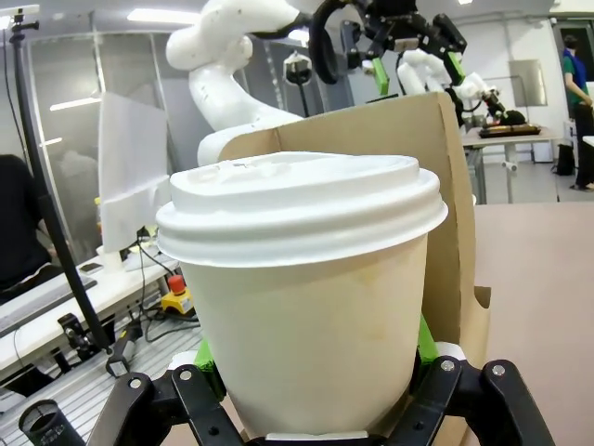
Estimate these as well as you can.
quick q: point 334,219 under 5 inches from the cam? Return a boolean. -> true
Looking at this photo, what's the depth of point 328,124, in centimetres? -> 13.8 centimetres
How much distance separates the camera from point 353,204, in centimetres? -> 6.3 centimetres
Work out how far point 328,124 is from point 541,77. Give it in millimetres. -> 5730 millimetres
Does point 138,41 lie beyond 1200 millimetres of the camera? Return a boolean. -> true
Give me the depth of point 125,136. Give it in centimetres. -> 76.6 centimetres
